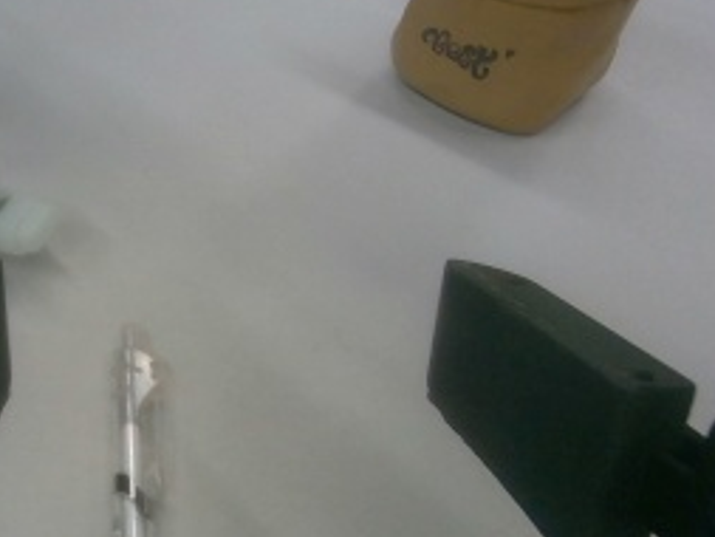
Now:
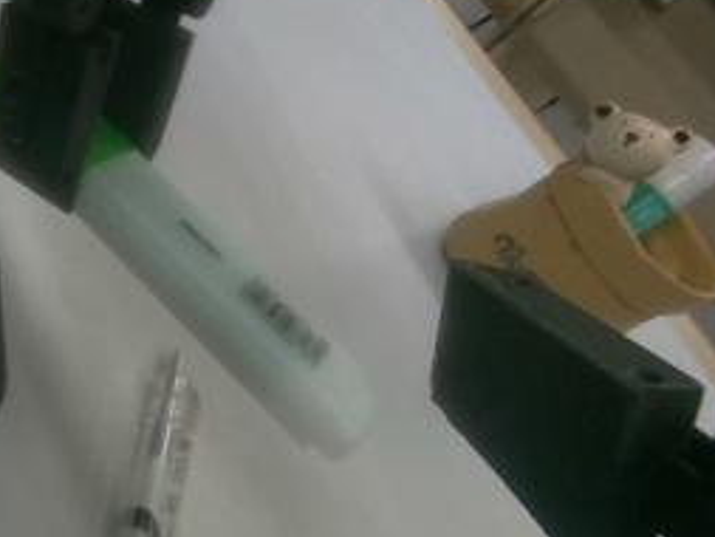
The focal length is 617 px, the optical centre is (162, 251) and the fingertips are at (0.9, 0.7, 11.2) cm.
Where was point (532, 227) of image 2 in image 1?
[441, 5]
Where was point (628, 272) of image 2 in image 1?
out of view
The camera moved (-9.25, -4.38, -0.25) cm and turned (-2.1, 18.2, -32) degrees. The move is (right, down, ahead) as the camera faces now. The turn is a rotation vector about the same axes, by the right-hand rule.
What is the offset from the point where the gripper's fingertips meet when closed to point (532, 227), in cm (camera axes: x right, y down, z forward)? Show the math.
Same point in image 1: (441, 5)
Lens distortion: small
Without the rotation = (441, 5) rotated by (2.1, -18.2, 32) degrees = (321, 126)
Parallax in x = 321 − 532 = -211 px
Pixels from centre = 321 − 162 = 159 px
Depth = (focal length × move right − pixels from centre × move ahead) ÷ parallax = (617 × (-9.25) − 159 × (-0.25)) ÷ (-211) = (-5707.25 − (-39.75)) ÷ (-211) = -5667.5 ÷ (-211) = 26.9 cm
Right of the camera ≈ 16.3 cm
Down from the camera ≈ -1.1 cm
From the fingertips = (right, down, depth) − fingertips = (16.3, -1.1, 26.9) − (0.9, 0.7, 11.2) = (15.4, -1.8, 15.7) cm
Is that point where the fingertips would close? no
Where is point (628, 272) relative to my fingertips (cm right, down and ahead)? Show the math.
Same point in image 1: out of view, so can't triangulate
Depth ≈ 23.9 cm
Right of the camera ≈ 18.3 cm
Down from the camera ≈ 0.8 cm
From the fingertips = (right, down, depth) − fingertips = (18.3, 0.8, 23.9) − (0.9, 0.7, 11.2) = (17.4, 0.1, 12.7) cm
Is that point where the fingertips would close? no
